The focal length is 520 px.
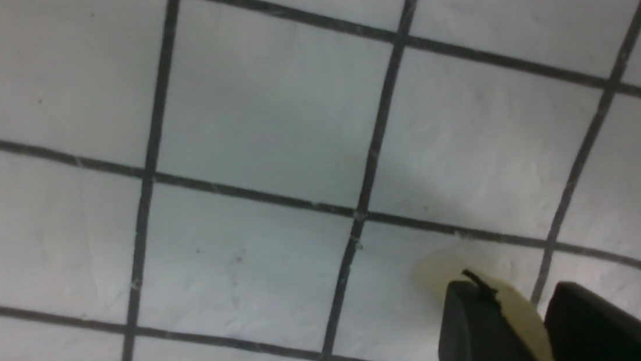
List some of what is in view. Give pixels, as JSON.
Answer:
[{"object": "pale yellow-green dumpling", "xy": [510, 306]}]

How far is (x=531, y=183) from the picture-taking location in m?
0.126

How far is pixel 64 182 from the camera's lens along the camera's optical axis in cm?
11.4

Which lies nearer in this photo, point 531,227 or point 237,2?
point 237,2

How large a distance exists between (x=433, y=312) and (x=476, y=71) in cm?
6.0

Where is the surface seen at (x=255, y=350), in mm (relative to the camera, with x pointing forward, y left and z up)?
(130, 16, -43)

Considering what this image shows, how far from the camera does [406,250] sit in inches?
5.00

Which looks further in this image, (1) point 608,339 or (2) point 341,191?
(2) point 341,191

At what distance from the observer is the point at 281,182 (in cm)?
11.9

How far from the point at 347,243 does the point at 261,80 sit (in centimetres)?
4.3

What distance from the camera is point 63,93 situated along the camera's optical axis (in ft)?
0.360

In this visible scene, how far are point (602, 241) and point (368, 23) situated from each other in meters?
0.080

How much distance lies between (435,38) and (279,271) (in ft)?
0.209

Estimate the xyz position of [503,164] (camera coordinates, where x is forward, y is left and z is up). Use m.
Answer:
(0.124, -0.043, 0.004)

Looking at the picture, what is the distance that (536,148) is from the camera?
124 millimetres

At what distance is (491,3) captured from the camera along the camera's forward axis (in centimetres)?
11.4

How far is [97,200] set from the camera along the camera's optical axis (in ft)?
0.381
